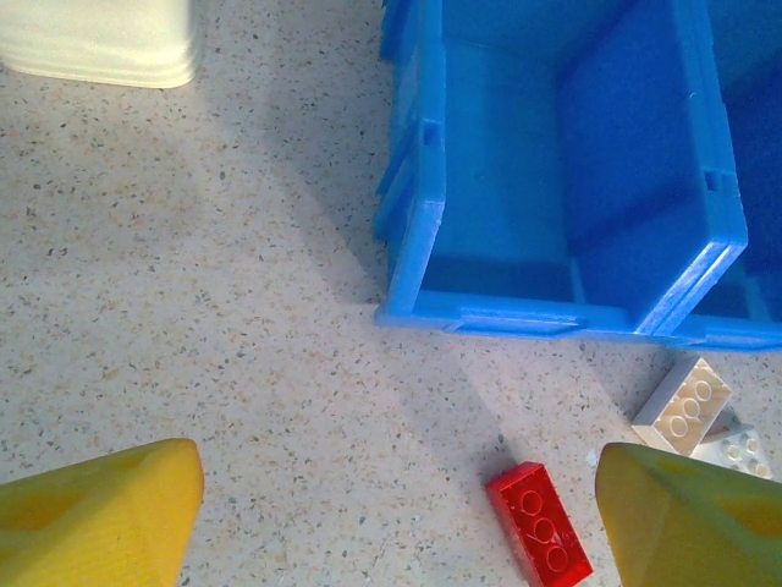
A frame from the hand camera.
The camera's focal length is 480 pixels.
With pixel x growing to the right, is the white brick at (683, 405)'s x-coordinate smaller or larger than the gripper's in the camera image?
[a] larger
[b] smaller
Answer:
a
If the column index for the red brick at (539, 525) were accidentally copied from the white brick at (683, 405), would it be too small or too large, with columns numbered left to right?
[a] too large
[b] too small
Answer:
a
If the photo were read like a map with north at the top, which of the white brick at (683, 405) or the red brick at (539, 525) would be further north?
[a] the red brick
[b] the white brick
Answer:
b
Counting pixel rows from the top of the image, which of the white brick at (683, 405) or the red brick at (539, 525) has the higher row index?
[a] the white brick
[b] the red brick
Answer:
b
